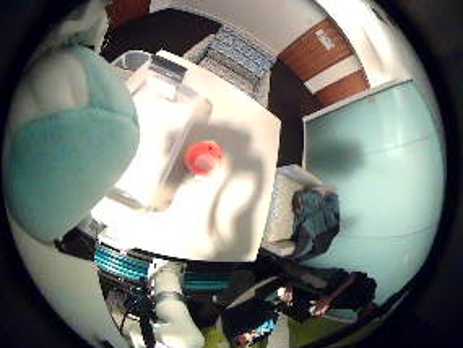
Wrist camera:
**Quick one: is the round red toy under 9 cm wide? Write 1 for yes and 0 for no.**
0

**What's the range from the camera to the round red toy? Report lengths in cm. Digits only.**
35

